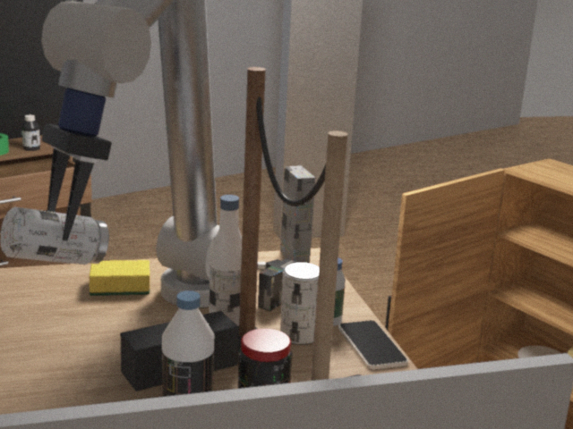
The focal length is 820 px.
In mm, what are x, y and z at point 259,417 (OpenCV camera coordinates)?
(-27, 204, 826)

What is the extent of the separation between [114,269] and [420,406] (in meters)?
0.782

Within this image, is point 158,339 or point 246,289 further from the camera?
point 246,289

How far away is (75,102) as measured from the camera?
1.116 meters

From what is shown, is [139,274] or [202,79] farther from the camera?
[139,274]

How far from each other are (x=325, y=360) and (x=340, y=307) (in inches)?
12.38

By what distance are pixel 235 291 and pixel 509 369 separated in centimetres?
56.8

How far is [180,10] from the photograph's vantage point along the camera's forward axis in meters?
1.260

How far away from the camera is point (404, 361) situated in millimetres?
1306

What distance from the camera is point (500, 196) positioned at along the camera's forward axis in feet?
7.988

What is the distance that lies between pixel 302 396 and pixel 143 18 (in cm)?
57.9

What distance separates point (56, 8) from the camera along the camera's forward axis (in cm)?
112.1

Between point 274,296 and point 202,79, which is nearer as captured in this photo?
point 202,79

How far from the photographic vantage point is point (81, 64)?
1101 millimetres

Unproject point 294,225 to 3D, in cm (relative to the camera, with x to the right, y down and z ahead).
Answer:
(1.5, 2.2, 162.5)

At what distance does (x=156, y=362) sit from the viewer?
120.3 cm

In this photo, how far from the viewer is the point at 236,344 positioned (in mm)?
1270
